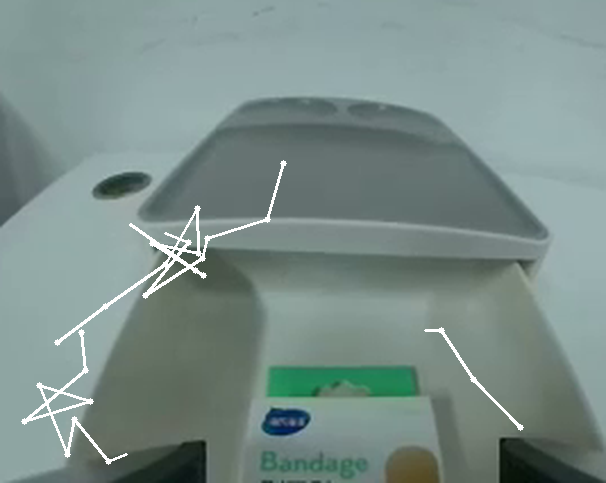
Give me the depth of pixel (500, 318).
Roughly 5.5 in.

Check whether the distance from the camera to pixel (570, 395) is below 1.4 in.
No.

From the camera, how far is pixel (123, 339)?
Roughly 4.7 in.

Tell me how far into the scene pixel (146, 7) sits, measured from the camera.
Roughly 15.4 in.

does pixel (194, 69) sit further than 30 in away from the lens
No.

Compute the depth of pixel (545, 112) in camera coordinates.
Roughly 16.2 in.

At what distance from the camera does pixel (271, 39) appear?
Roughly 16.1 in.

